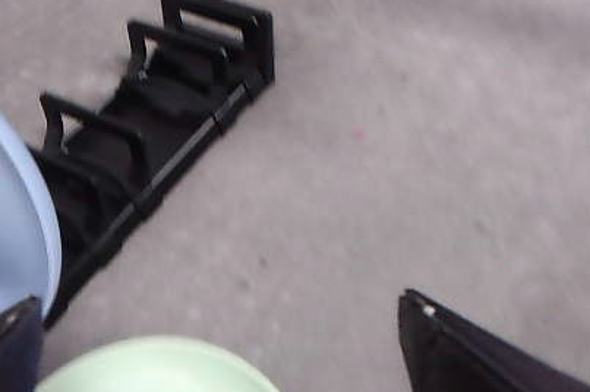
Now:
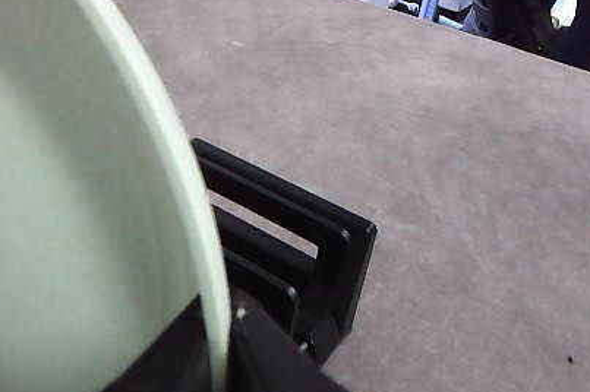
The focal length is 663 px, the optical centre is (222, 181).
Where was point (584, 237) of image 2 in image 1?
[430, 9]
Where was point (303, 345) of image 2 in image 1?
[241, 86]
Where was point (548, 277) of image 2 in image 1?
[400, 35]
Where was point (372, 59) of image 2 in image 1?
out of view
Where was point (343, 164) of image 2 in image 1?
out of view
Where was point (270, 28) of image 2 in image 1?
out of view
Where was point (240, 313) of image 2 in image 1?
on the gripper
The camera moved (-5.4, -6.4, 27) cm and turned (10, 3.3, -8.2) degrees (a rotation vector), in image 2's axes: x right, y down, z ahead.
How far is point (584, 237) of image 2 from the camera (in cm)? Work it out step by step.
Match in image 1: (430, 9)
Lens distortion: small
Corrected for the turn = (430, 9) rotated by (-10, -3.3, 8.2) degrees = (397, 157)
Disparity in x = 397 - 584 = -187 px
Pixels from centre = 397 - 222 = 175 px
Depth = (focal length * move right - pixels from centre * move ahead) / disparity = (663 * (-5.4) - 175 * 27) / (-187) = (-3580.2 - 4725) / (-187) = -8305.2 / (-187) = 44.4 cm
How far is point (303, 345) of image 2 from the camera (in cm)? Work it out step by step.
Match in image 1: (241, 86)
Lens distortion: small
Corrected for the turn = (241, 86) rotated by (-10, -3.3, 8.2) degrees = (208, 203)
Disparity in y = 203 - 345 = -142 px
Pixels from centre = 203 - 181 = 22 px
Depth = (focal length * move down - pixels from centre * move ahead) / disparity = (663 * (-6.4) - 22 * 27) / (-142) = (-4243.2 - 594) / (-142) = -4837.2 / (-142) = 34.1 cm
